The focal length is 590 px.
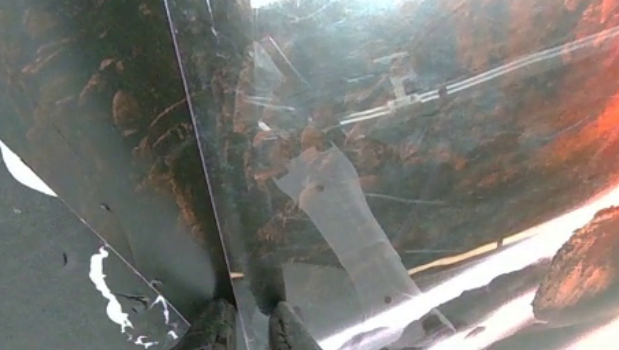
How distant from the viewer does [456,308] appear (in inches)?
6.44

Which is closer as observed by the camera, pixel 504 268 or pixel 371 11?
pixel 371 11

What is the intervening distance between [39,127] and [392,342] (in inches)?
4.33

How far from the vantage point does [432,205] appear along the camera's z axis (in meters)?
0.14

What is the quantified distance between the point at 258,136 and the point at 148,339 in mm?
64

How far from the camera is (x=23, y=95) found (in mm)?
101

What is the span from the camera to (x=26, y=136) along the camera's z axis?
0.10 meters

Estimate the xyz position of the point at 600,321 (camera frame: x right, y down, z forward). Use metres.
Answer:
(0.089, 0.046, 0.185)

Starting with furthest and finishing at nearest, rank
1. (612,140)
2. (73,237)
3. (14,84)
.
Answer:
1. (612,140)
2. (73,237)
3. (14,84)

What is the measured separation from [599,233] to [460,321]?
0.04 meters

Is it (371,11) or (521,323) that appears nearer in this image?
(371,11)

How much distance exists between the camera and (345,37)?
110 mm

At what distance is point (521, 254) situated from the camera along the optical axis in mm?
157

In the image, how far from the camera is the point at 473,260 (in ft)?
0.50

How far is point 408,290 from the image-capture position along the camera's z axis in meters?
0.15

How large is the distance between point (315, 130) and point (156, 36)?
3.6cm

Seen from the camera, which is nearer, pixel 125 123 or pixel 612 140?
pixel 125 123

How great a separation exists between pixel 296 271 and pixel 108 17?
72 mm

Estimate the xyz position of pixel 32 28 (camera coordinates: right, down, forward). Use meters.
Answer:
(-0.045, -0.024, 0.095)

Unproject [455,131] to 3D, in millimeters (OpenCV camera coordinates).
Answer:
(30, -9, 128)

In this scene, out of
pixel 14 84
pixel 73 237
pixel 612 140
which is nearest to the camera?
pixel 14 84

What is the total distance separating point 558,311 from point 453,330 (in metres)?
0.03

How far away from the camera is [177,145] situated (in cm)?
11.4
